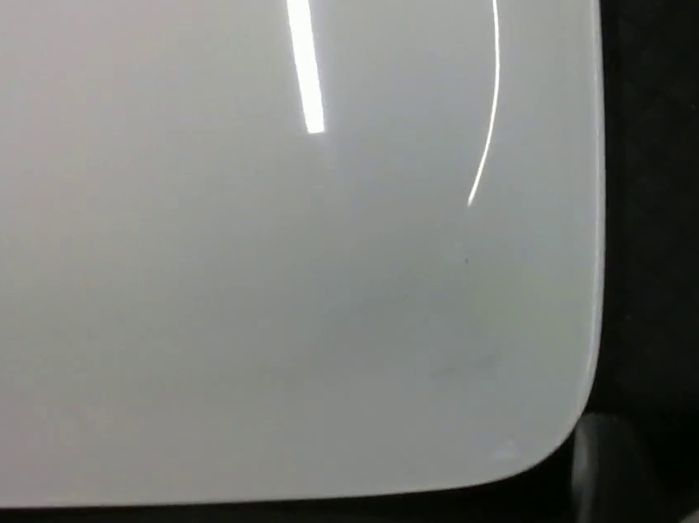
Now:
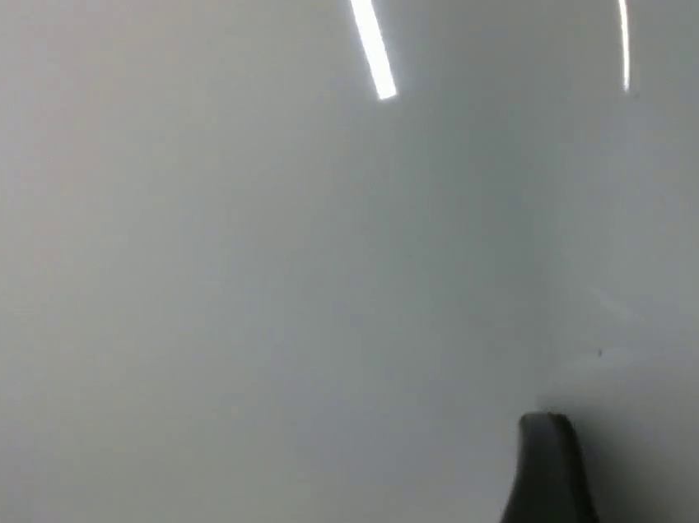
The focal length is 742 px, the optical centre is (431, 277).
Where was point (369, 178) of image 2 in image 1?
[346, 146]
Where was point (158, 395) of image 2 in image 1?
[177, 271]
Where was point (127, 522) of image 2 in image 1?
[133, 362]
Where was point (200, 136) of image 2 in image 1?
[243, 104]
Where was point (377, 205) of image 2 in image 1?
[349, 164]
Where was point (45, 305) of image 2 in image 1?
[109, 200]
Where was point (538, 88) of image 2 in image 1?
[455, 109]
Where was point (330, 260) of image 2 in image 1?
[313, 195]
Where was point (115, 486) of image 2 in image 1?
[130, 334]
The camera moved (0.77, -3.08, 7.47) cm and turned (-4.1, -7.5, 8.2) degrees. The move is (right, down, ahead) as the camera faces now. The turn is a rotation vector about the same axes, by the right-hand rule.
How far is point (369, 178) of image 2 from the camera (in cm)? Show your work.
In image 1: (346, 146)
Lens distortion: small
Without the rotation = (346, 146) rotated by (4.1, 7.5, -8.2) degrees = (421, 99)
Shift in y = 99 - 178 = -79 px
Pixels from centre = 99 - 277 = -178 px
Depth = (focal length * move down - pixels from centre * move ahead) / shift = (742 * (-3.08) - (-178) * 7.47) / (-79) = (-2285.36 - (-1329.66)) / (-79) = -955.7 / (-79) = 12.1 cm
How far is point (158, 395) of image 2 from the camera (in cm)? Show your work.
In image 1: (177, 271)
Lens distortion: small
Without the rotation = (177, 271) rotated by (4.1, 7.5, -8.2) degrees = (279, 247)
Shift in y = 247 - 395 = -148 px
Pixels from centre = 247 - 277 = -30 px
Depth = (focal length * move down - pixels from centre * move ahead) / shift = (742 * (-3.08) - (-30) * 7.47) / (-148) = (-2285.36 - (-224.1)) / (-148) = -2061.26 / (-148) = 13.9 cm
